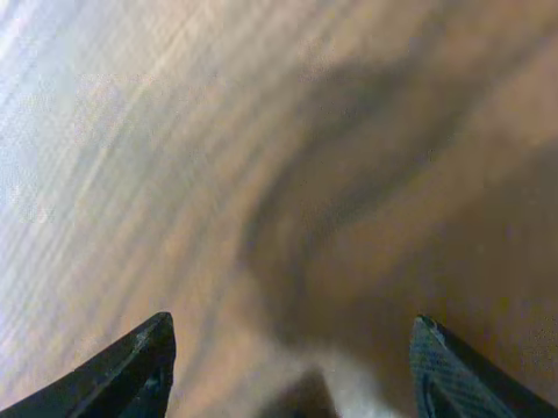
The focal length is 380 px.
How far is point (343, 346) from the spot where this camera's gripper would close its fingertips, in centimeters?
1.9

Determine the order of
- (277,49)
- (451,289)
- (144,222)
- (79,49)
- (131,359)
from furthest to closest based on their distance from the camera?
1. (79,49)
2. (144,222)
3. (277,49)
4. (451,289)
5. (131,359)

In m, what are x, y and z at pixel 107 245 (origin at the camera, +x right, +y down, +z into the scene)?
(-0.073, 0.016, 0.164)

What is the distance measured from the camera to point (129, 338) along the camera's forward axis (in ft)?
0.266

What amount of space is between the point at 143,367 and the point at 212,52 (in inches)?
4.45

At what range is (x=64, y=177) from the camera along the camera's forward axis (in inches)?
7.33

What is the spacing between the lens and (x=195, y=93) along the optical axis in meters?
0.145

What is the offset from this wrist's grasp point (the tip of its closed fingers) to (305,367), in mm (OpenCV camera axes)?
(4, 13, 17)

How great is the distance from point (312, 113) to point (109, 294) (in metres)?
0.113

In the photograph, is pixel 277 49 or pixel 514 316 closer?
pixel 514 316

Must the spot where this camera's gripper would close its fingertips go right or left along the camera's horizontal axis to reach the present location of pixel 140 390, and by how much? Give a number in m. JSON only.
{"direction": "left", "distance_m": 0.031}

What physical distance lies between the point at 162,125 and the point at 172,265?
0.184ft

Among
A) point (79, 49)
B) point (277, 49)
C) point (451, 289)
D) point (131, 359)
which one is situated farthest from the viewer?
point (79, 49)

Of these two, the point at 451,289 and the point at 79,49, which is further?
the point at 79,49

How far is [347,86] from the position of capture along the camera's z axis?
113 mm

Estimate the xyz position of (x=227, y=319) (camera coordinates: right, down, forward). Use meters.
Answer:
(-0.017, 0.037, 0.128)

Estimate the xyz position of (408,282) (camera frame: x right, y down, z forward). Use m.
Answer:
(0.034, 0.020, 0.099)

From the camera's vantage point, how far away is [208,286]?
0.439 feet

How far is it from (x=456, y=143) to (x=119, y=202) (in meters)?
0.133

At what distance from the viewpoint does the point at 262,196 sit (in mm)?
125

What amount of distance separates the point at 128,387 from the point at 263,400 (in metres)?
0.061

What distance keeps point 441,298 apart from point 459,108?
0.162 feet

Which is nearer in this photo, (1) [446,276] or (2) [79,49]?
(1) [446,276]

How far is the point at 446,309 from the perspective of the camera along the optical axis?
0.093m

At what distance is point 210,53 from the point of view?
0.143m

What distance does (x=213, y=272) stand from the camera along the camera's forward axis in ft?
0.437

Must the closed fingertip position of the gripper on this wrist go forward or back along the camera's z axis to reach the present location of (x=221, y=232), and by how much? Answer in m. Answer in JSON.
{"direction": "forward", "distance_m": 0.038}
